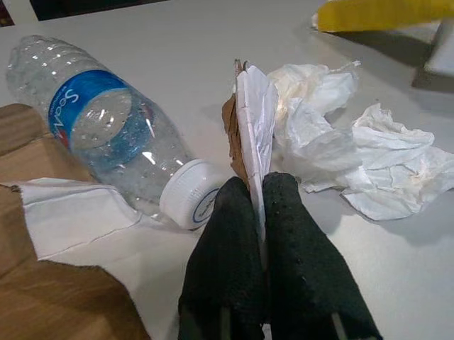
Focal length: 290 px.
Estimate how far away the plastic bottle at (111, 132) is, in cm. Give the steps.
Physical size ≈ 4.6 cm
Edges: (82, 161), (146, 98)
Size in the image = √((146 - 82)² + (161 - 98)²) = 90 px
Distance = focal length · physical size / size in the image = 290 · 4.6 / 90 = 14.8 cm
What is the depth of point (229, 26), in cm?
36.5
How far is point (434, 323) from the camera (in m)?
0.103
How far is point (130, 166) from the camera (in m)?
0.139
